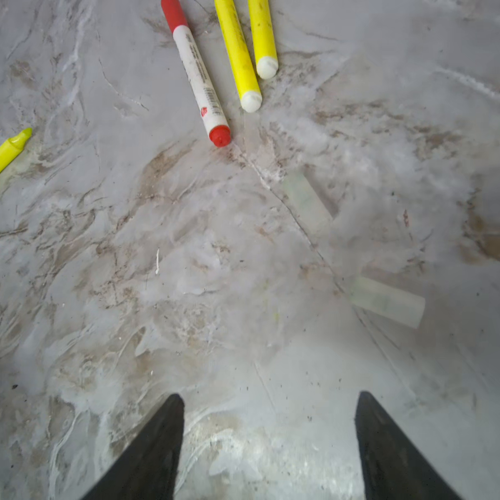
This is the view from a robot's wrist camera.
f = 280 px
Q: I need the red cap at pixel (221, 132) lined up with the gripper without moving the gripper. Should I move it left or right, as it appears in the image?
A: right
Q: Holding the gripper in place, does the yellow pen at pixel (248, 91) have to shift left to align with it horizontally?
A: no
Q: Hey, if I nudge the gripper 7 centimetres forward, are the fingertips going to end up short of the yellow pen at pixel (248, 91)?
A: yes
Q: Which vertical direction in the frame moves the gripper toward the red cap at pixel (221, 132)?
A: up
